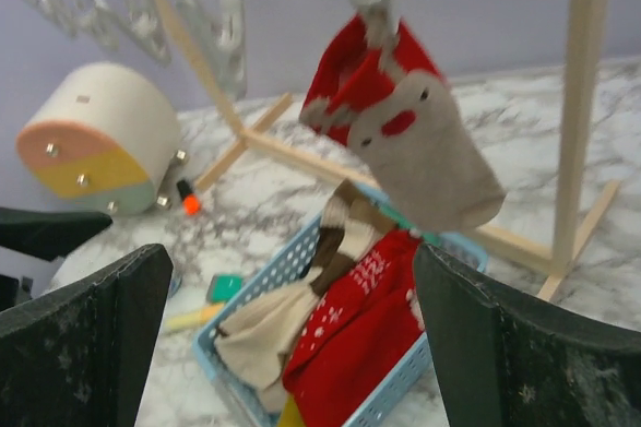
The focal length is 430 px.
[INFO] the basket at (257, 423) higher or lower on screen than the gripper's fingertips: lower
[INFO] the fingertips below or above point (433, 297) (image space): above
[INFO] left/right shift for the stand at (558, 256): 10.3 inches to the right
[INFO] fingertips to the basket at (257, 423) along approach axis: 1.0 inches
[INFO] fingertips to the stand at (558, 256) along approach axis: 5.8 inches
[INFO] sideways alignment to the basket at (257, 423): 1.8 inches to the left
